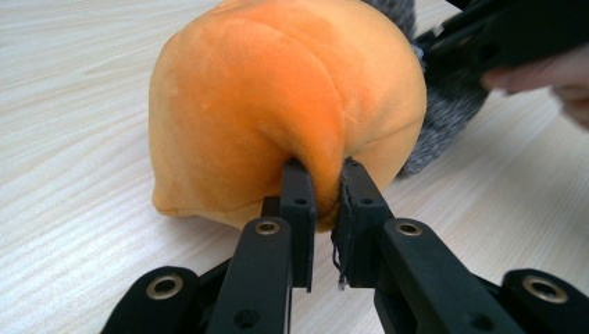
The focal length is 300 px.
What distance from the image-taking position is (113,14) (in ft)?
0.86

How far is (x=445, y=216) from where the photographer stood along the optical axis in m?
0.20

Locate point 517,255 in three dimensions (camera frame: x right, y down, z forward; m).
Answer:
(0.142, 0.056, 0.191)

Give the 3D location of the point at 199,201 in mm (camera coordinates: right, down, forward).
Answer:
(-38, 13, 119)

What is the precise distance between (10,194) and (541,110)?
16.38 inches

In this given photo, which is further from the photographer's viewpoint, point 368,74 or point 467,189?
point 467,189

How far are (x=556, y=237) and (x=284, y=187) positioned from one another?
22.2cm

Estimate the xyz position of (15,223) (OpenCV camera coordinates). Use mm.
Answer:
(-142, 29, 153)

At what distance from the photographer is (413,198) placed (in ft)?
0.67

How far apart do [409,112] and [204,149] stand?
2.76 inches

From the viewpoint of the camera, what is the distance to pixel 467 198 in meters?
0.21

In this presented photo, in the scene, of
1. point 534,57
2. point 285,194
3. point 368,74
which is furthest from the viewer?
point 534,57

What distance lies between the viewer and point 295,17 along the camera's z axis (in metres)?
0.09

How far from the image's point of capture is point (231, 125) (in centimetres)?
9.1

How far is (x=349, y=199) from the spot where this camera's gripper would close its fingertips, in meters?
0.03

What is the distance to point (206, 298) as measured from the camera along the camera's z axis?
65mm

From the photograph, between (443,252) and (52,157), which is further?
(52,157)

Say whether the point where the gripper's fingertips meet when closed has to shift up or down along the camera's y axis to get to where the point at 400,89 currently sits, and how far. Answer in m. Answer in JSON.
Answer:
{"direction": "up", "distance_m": 0.033}

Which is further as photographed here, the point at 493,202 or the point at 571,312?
the point at 493,202

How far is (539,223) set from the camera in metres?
0.21

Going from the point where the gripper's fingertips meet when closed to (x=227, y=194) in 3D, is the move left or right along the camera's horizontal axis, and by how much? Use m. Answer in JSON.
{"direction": "left", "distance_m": 0.033}

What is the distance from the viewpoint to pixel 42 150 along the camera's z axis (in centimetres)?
17.8

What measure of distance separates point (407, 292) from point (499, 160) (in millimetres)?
232

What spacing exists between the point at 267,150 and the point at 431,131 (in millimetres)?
144

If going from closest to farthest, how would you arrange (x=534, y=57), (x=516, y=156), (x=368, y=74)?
1. (x=368, y=74)
2. (x=534, y=57)
3. (x=516, y=156)

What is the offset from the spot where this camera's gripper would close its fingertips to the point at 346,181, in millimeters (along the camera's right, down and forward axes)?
(5, -3, -26)

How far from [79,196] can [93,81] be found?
0.313 feet
